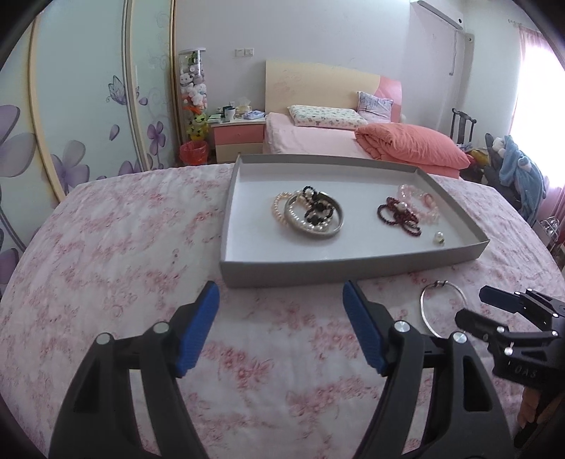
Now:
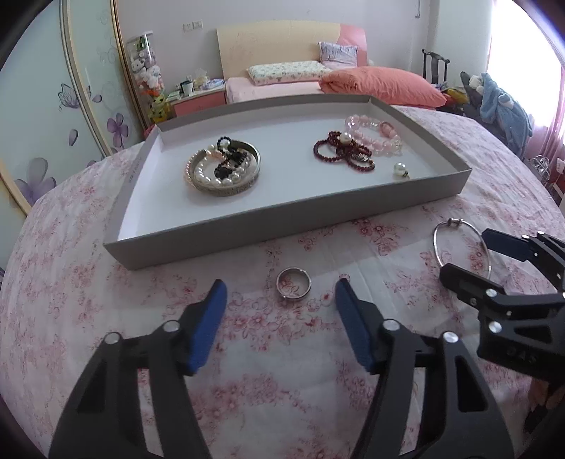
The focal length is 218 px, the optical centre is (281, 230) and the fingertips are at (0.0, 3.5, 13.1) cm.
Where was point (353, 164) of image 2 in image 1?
[406, 229]
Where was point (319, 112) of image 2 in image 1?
[376, 176]
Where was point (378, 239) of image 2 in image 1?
[424, 287]
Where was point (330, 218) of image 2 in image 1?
[397, 270]
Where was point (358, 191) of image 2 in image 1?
[413, 254]
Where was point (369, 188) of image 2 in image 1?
[420, 253]
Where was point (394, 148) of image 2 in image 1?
[434, 218]
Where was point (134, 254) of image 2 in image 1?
[242, 275]
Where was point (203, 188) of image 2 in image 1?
[298, 230]
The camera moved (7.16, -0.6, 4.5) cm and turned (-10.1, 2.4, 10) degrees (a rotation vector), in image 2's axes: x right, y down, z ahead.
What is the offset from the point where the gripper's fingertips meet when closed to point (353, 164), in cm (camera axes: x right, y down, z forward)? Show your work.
Match in image 1: (406, 229)
Lens distortion: too large to triangulate
Depth by eye: about 19.7 cm
Right of the camera: about 7.0 cm
Down from the camera: about -6.4 cm
Offset = (right, down, depth) - fingertips = (7.0, -6.4, 19.7) - (0.0, 3.5, 13.1) = (7.0, -9.9, 6.6) cm
If I closed now, would that point be between the fingertips? no
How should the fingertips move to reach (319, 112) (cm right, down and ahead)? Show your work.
Match in image 1: (376, 176)
Lens distortion: too large to triangulate
Depth by eye: about 27.6 cm
Right of the camera: about 5.4 cm
Down from the camera: about -16.9 cm
Offset = (right, down, depth) - fingertips = (5.4, -16.9, 27.6) - (0.0, 3.5, 13.1) = (5.4, -20.4, 14.5) cm
If I closed now, would that point be between the fingertips? no
